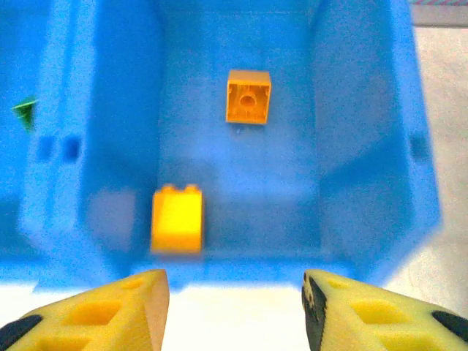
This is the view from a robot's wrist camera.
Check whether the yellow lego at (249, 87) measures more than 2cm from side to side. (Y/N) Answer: Y
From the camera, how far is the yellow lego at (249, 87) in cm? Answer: 21.1cm
